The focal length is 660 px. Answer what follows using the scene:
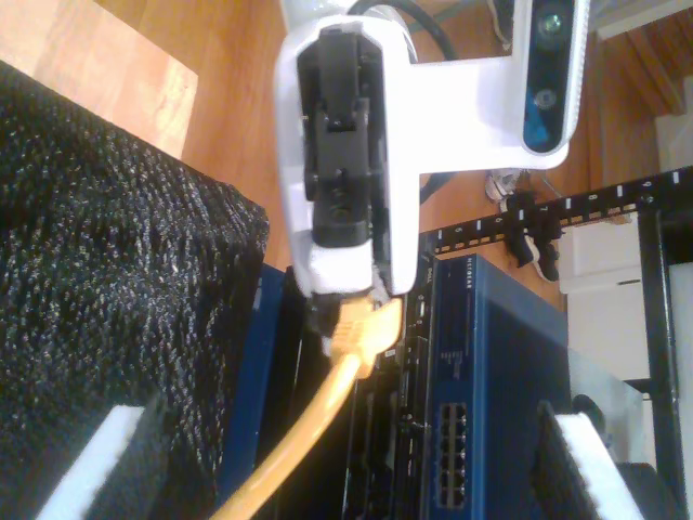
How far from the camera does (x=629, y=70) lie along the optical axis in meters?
3.899

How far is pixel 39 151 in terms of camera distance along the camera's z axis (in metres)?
0.533

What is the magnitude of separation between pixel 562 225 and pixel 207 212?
13.38 inches

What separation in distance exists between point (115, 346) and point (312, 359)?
246 mm

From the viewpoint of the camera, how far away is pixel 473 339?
60.6cm

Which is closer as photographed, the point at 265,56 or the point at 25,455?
the point at 25,455

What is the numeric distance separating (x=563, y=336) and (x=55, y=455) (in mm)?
539

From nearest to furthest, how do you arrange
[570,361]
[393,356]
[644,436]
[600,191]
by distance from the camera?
[600,191] < [393,356] < [570,361] < [644,436]

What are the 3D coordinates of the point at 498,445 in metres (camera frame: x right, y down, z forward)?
(0.132, 0.172, 0.606)

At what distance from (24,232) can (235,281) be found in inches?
8.55

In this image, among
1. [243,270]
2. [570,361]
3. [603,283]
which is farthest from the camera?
[603,283]

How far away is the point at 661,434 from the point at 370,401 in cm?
25.7

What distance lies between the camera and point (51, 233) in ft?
1.746

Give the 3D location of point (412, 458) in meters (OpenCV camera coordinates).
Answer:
(0.052, 0.180, 0.594)

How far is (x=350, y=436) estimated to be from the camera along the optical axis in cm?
63.9

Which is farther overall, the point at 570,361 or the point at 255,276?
the point at 570,361

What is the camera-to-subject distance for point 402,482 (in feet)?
1.938

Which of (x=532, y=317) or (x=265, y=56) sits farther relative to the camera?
(x=265, y=56)

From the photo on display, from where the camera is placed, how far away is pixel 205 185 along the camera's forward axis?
663 mm

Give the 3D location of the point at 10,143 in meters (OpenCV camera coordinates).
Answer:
(-0.267, -0.089, 0.516)

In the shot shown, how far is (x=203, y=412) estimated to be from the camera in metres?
0.635

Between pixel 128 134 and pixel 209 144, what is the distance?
1.254m

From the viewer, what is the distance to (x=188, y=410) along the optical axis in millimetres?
622
